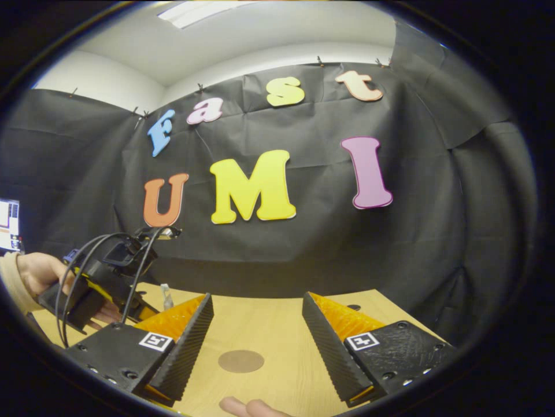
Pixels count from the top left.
Where along the depth axis is the surface at (336, 84), counting from the camera? I need it in cm. Reply in plain English. The estimated depth of the surface at (336, 84) from the camera is 70.7 centimetres.
What's the z-distance of the surface at (367, 259) from the camera? I need it in cm. Reply in plain English. Relative to the camera, the surface at (367, 259) sits at a depth of 58.9 centimetres.
How far into the scene is the surface at (289, 149), counting from the camera? I need it in cm. Reply in plain English. The surface at (289, 149) has a depth from the camera of 72.1 centimetres.
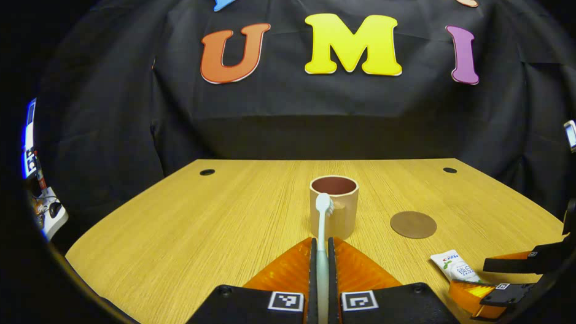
Where along the depth axis is the surface at (361, 209), counting from the camera? I need it in cm. Reply in plain English. The estimated depth of the surface at (361, 209) from the camera is 33.5 centimetres.
What's the z-distance of the surface at (343, 212) from the camera? I need it in cm. Reply in plain English. Relative to the camera, the surface at (343, 212) sits at a depth of 24.2 centimetres.
How far into the scene is the surface at (260, 205), counting from the camera? I need it in cm. Reply in plain English. The surface at (260, 205) has a depth from the camera of 38.0 centimetres.
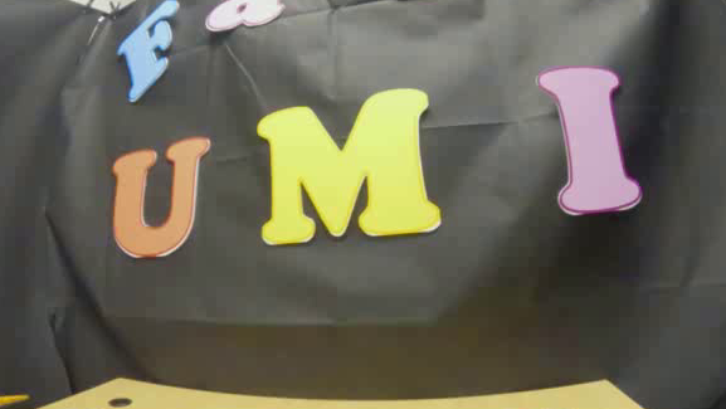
Where along the depth axis is the surface at (91, 112), counting from the camera? I need it in cm. Reply in plain English. The estimated depth of the surface at (91, 112) from the camera is 101.8 centimetres.
What's the z-distance of the surface at (432, 358) from the camera? I need it in cm. Reply in plain English. Relative to the camera, the surface at (432, 358) sits at a depth of 66.8 centimetres.
How far into the scene is the surface at (631, 210), counting from the camera? I need it in cm. Reply in plain English. The surface at (631, 210) has a depth from the camera of 58.1 centimetres.
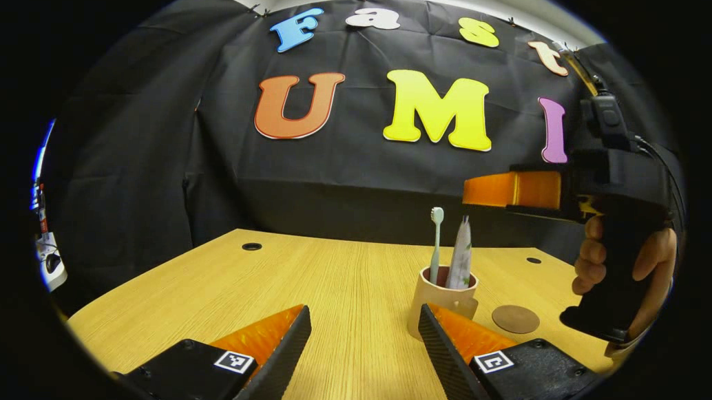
Where along the depth axis is the surface at (424, 128), counting from the camera? I need it in cm. Reply in plain English. The estimated depth of the surface at (424, 128) from the camera is 60.8 centimetres.
What's the z-distance of the surface at (257, 93) from the camera? I need it in cm. Reply in plain English. Relative to the camera, the surface at (257, 93) sits at a depth of 62.0 centimetres.
How far into the scene is the surface at (313, 326), counting from the camera? I need it in cm. Reply in plain English. The surface at (313, 326) has a depth from the camera of 22.7 centimetres.
